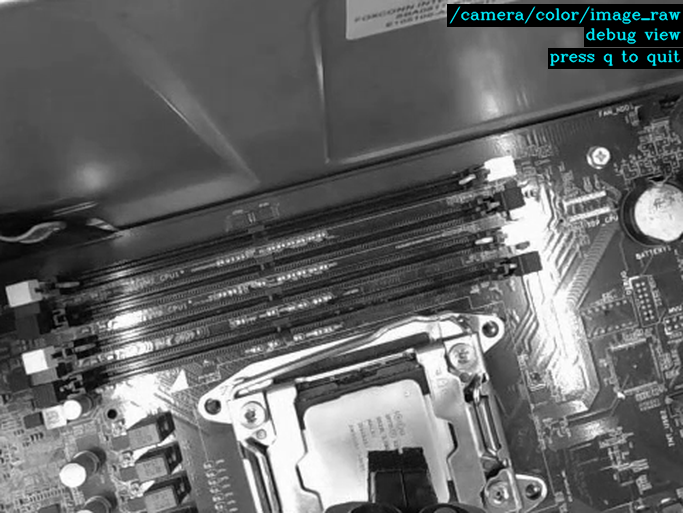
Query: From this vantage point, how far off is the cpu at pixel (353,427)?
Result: 177 mm
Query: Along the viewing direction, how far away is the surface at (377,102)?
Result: 121 mm
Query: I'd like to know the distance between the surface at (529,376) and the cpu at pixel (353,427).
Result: 61 mm
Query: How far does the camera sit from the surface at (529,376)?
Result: 186 mm
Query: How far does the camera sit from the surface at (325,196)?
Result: 185 mm
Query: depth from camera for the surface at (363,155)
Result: 169 mm
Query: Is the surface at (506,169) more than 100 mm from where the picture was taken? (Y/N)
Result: Y
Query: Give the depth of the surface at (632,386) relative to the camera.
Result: 187 mm
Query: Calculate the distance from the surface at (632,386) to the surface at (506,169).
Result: 88 mm
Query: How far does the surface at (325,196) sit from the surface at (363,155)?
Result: 23 mm
